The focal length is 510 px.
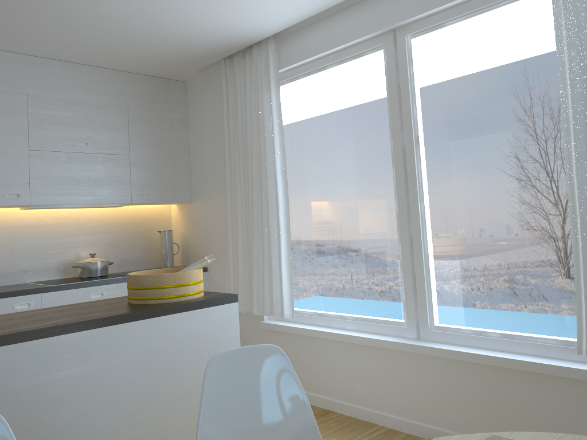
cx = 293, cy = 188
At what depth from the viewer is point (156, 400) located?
2206 mm

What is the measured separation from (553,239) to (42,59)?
3.76 m

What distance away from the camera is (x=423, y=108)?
3.07 meters

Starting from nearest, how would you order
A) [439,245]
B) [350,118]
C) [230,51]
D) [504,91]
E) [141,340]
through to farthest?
[141,340]
[504,91]
[439,245]
[350,118]
[230,51]

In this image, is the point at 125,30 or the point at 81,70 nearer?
the point at 125,30

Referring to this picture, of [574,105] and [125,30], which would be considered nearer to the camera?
[574,105]

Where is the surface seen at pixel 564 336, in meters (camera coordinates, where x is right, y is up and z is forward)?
(1.33, -0.73, 2.49)

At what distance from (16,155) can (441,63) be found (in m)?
3.06

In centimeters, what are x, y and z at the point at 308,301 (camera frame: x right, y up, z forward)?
(11, -84, 377)

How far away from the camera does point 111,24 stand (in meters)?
3.42

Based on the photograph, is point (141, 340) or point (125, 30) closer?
point (141, 340)

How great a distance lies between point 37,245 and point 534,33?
389 cm

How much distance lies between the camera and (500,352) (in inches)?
105

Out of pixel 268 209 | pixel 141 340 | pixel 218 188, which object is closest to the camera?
pixel 141 340

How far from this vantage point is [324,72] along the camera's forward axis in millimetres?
3666

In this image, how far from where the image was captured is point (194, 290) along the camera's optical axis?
8.20 feet

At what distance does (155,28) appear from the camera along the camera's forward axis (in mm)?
3530

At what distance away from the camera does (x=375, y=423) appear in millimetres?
3191

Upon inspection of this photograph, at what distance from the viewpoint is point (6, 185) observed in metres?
3.69

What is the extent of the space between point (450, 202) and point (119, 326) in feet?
6.22

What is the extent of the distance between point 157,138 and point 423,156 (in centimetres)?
252

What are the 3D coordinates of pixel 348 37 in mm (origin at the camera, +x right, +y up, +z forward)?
(368, 1003, 3378)

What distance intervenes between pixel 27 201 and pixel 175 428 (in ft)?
7.60
